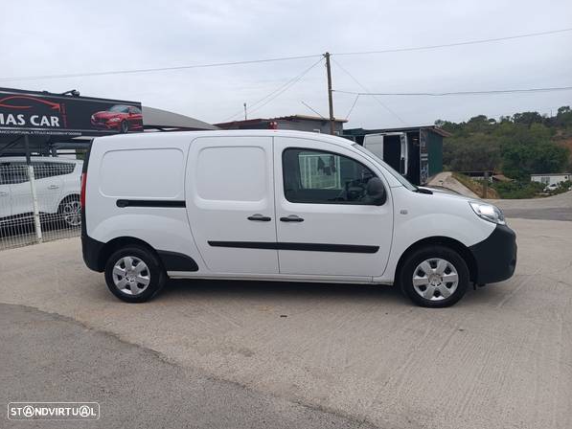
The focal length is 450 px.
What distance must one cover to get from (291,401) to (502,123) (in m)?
76.9

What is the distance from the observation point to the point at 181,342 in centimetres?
395

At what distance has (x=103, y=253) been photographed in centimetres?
510

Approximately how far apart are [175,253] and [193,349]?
54.9 inches

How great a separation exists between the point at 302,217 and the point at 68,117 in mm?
9970

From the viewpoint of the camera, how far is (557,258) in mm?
6719

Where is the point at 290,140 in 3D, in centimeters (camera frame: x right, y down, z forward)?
(5, -78, 471)

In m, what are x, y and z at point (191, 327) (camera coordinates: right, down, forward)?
(-0.90, 1.07, 4.28)

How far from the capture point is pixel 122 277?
501cm

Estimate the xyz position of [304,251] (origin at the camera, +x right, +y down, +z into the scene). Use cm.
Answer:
(19, 38, 468)

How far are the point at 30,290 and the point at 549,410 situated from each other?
5.67m

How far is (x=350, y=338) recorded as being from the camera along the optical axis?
12.9 feet

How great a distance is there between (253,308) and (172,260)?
1047 millimetres

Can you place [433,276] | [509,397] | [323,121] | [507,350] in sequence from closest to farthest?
[509,397] < [507,350] < [433,276] < [323,121]

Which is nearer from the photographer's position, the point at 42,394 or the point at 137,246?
the point at 42,394

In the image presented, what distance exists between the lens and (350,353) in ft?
11.9

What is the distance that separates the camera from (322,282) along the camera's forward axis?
5.07 meters

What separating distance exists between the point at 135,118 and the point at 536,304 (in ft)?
41.6

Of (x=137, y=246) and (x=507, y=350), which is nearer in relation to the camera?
(x=507, y=350)

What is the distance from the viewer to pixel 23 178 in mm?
8823

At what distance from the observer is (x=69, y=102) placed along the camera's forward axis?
39.7ft

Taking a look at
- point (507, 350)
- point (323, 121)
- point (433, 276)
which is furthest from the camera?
point (323, 121)

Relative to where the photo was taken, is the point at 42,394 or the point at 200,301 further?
the point at 200,301
